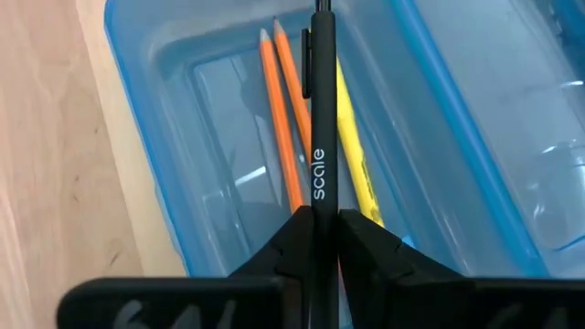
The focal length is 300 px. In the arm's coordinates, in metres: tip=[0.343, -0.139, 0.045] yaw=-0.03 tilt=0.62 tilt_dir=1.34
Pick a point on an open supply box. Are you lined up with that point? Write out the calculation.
Open supply box: at (145, 109)
Spot straight below the gripper: (322, 216)
Offset right in the picture ≈ -0.084 m
Offset up in the picture ≈ 0.058 m
Picture right, in the arm's axes = (cos(yaw), sin(yaw)) = (cos(-0.03), sin(-0.03)) = (1.000, -0.030)
Picture up, in the arm's axes = (-sin(yaw), cos(yaw)) = (0.030, 1.000)
Move = offset right × picture right + offset up × picture up = -0.084 × (1.000, -0.030) + 0.058 × (0.030, 1.000) = (-0.082, 0.061) m
Target = tip + move = (0.343, -0.139) + (-0.082, 0.061) = (0.261, -0.078) m
Length of the move = √((-0.082)² + 0.061²) = 0.102 m
Lined up (within 0.02 m)? 0.102 ≥ 0.02, so no
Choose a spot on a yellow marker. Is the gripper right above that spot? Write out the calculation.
Yellow marker: at (352, 137)
Spot straight below the gripper: (322, 216)
Offset right in the picture ≈ 0.027 m
Offset up in the picture ≈ 0.046 m
Picture right, in the arm's axes = (cos(yaw), sin(yaw)) = (cos(-0.03), sin(-0.03)) = (1.000, -0.030)
Picture up, in the arm's axes = (-sin(yaw), cos(yaw)) = (0.030, 1.000)
Move = offset right × picture right + offset up × picture up = 0.027 × (1.000, -0.030) + 0.046 × (0.030, 1.000) = (0.028, 0.045) m
Target = tip + move = (0.343, -0.139) + (0.028, 0.045) = (0.371, -0.094) m
Length of the move = √(0.028² + 0.045²) = 0.053 m
Lined up (within 0.02 m)? 0.053 ≥ 0.02, so no
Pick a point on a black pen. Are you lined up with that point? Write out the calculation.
Black pen: at (319, 109)
Spot straight below the gripper: (322, 216)
Offset right in the picture ≈ -0.003 m
Offset up in the picture ≈ 0.037 m
Picture right, in the arm's axes = (cos(yaw), sin(yaw)) = (cos(-0.03), sin(-0.03)) = (1.000, -0.030)
Picture up, in the arm's axes = (-sin(yaw), cos(yaw)) = (0.030, 1.000)
Move = offset right × picture right + offset up × picture up = -0.003 × (1.000, -0.030) + 0.037 × (0.030, 1.000) = (-0.002, 0.037) m
Target = tip + move = (0.343, -0.139) + (-0.002, 0.037) = (0.341, -0.102) m
Length of the move = √((-0.002)² + 0.037²) = 0.037 m
Lined up (within 0.02 m)? 0.037 ≥ 0.02, so no
